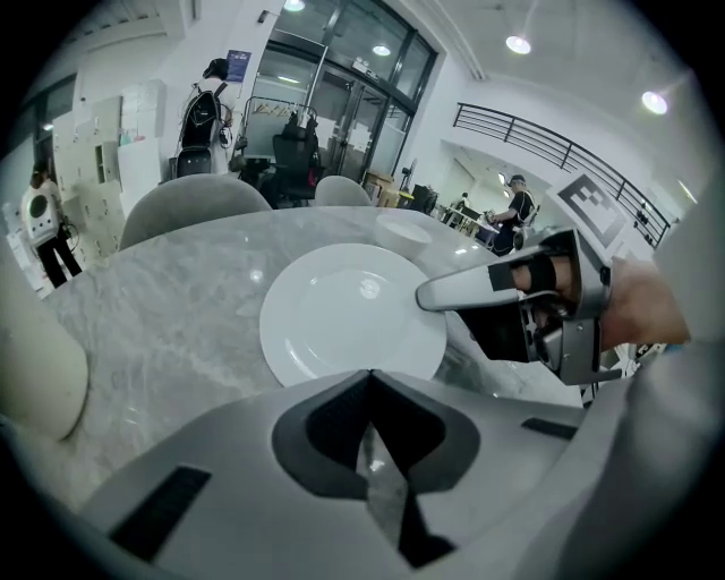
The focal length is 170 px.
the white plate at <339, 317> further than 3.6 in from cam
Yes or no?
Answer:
Yes.
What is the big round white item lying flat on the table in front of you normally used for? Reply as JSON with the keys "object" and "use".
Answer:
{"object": "plate", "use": "serving and eating food"}
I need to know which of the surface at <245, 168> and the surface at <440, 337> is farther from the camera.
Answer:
The surface at <245, 168> is further away.
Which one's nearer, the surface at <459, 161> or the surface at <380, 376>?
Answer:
The surface at <380, 376> is closer to the camera.
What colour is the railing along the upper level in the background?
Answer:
Black
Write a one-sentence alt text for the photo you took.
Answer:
A fisheye view of a round marble-topped table with tableware on it, a hand-held gripper reaching in from the right, and people standing in a bright room behind.
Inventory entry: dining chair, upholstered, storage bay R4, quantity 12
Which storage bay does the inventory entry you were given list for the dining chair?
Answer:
The entry lists storage bay R4 for the dining chair.
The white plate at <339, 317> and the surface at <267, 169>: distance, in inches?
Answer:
Around 126 in, point to point.
